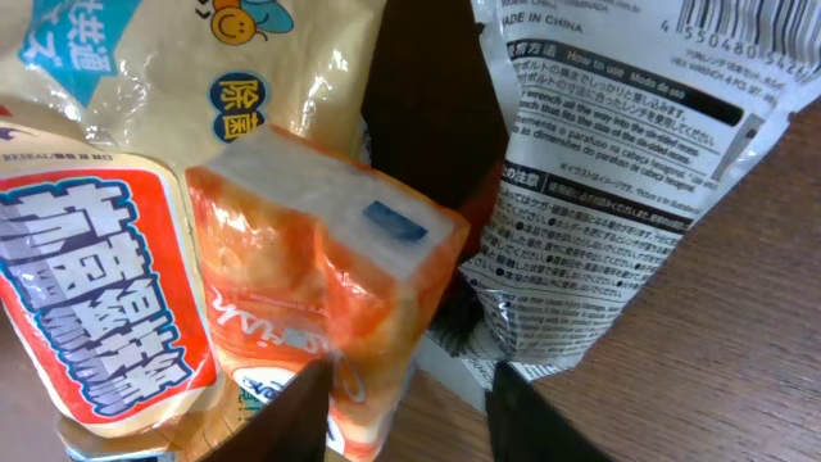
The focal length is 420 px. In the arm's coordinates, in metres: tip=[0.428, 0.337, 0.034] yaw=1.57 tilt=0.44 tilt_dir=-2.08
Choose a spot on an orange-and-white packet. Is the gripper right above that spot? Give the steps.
Orange-and-white packet: pixel (329, 245)
Spot straight below the gripper: (405, 382)
Gap right in the image ≈ -0.006 m
Gap up in the image ≈ 0.037 m
Image right, in the arm's axes = (cos(yaw), sin(yaw)) = (cos(1.57), sin(1.57)) = (0.001, 1.000)
Image up, in the arm's axes = (-sin(yaw), cos(yaw)) = (-1.000, 0.001)
Move = gap right × image right + gap up × image up = -0.006 × (0.001, 1.000) + 0.037 × (-1.000, 0.001) = (-0.037, -0.006) m
Target = tip + move = (0.428, 0.337) + (-0.037, -0.006) = (0.391, 0.331) m
Distance to move = √((-0.037)² + (-0.006)²) = 0.037 m
Lined up (within 0.02 m)? 0.037 ≥ 0.02, so no
